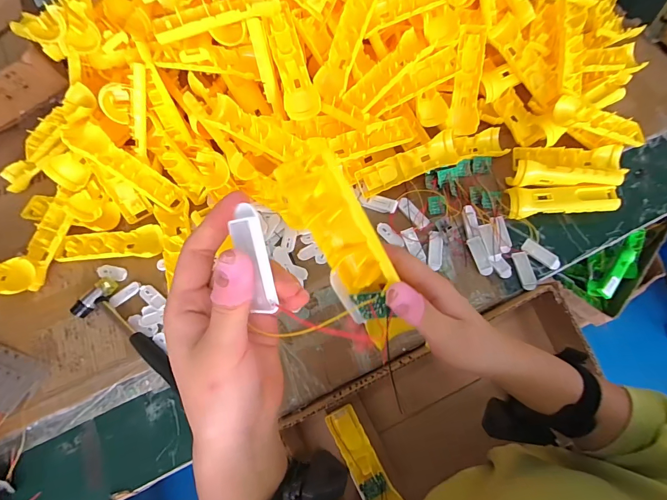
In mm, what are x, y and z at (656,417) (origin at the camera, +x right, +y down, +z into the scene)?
(282, 146, 274)

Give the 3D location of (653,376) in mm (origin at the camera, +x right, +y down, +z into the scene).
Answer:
(1333, 527, 1321)

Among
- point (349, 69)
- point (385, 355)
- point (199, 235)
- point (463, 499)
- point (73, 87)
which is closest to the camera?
point (199, 235)

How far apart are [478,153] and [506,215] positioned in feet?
0.363

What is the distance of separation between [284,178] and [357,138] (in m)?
0.320

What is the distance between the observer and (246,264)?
181 mm

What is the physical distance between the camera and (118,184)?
579 millimetres

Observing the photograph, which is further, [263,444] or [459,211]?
[459,211]

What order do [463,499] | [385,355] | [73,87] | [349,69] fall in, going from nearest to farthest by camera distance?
[463,499], [385,355], [349,69], [73,87]

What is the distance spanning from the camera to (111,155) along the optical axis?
21.73 inches

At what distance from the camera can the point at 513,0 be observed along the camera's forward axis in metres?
0.566

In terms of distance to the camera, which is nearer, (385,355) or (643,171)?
(385,355)

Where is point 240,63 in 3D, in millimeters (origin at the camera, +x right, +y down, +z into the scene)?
(-133, -272, 546)

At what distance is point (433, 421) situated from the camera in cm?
50.7

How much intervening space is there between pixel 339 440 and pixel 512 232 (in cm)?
40.2

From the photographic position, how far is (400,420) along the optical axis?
1.673ft

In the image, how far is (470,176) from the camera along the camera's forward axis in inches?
21.69

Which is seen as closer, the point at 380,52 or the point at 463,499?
the point at 463,499

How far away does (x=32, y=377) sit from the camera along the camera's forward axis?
505 millimetres

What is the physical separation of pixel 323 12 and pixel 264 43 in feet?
0.357

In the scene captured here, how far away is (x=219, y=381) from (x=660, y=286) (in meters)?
1.603

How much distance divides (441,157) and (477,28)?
0.737 ft

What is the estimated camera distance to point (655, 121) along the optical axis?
0.589 metres
